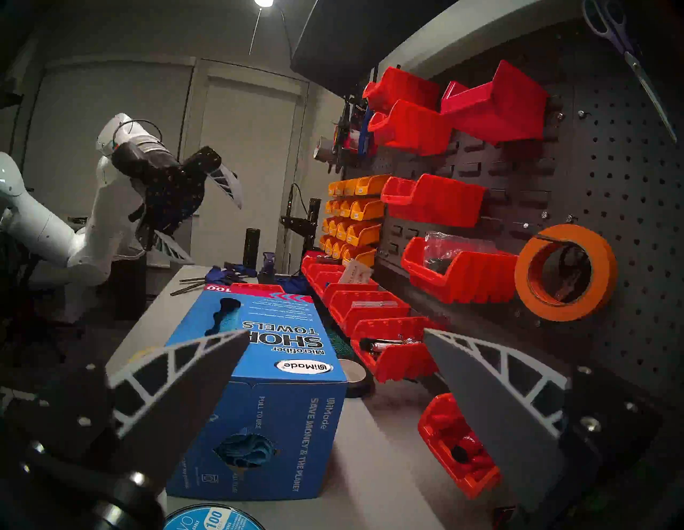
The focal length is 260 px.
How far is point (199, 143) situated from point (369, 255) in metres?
2.284

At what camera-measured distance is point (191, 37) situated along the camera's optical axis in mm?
1960

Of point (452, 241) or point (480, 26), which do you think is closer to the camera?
point (452, 241)

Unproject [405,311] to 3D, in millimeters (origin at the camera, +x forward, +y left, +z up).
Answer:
(571, -151, -109)

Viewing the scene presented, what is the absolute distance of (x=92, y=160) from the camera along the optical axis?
195.8cm

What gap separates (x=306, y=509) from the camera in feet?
0.851

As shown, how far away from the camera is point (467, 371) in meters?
0.078

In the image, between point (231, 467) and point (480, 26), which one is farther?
point (480, 26)

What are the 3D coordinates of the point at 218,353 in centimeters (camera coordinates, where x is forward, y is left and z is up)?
(8.6, 4.1, -3.1)

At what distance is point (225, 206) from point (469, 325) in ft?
8.203

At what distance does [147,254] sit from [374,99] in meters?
2.664

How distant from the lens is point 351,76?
3.256 ft

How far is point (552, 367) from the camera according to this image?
0.305 meters

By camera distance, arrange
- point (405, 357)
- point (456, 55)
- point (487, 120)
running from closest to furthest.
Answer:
point (487, 120) → point (405, 357) → point (456, 55)

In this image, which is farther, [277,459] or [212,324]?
[212,324]

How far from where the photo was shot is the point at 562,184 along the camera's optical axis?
1.034ft

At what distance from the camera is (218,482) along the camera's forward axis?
242 mm

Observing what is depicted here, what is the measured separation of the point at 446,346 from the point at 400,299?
1.748 feet

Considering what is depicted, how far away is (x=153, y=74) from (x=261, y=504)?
308.6cm

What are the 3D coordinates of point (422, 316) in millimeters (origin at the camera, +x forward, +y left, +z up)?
(516, -172, -110)

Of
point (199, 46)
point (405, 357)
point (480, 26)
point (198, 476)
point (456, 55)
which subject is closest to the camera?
point (198, 476)

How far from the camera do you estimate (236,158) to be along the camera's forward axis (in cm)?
239.3

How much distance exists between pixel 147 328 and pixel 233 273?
45.0 centimetres
